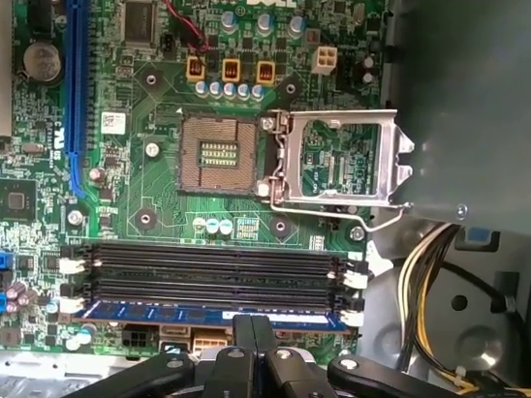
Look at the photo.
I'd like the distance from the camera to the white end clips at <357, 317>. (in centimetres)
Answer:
20.2 centimetres
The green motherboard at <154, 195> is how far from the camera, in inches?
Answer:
8.3 inches
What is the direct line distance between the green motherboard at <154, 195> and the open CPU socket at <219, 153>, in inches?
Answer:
1.7 inches
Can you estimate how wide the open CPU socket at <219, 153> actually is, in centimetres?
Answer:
4.1 centimetres
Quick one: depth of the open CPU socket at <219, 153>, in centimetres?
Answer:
20.8 centimetres
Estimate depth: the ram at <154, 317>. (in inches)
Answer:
7.4 inches
